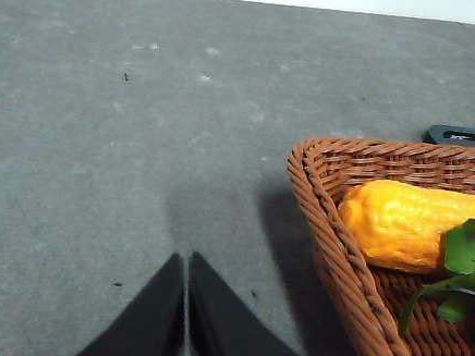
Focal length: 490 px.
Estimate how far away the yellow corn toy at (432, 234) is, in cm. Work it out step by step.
Actual size: about 4.5 cm
Endpoints: (426, 272), (440, 189)
Size in the image = sqrt((440 - 426)^2 + (272 - 189)^2) = 84 px
Depth = focal length * actual size / size in the image = 490 * 4.5 / 84 = 26.2 cm
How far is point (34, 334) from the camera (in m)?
0.236
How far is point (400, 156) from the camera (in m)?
0.302
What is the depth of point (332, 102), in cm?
49.1
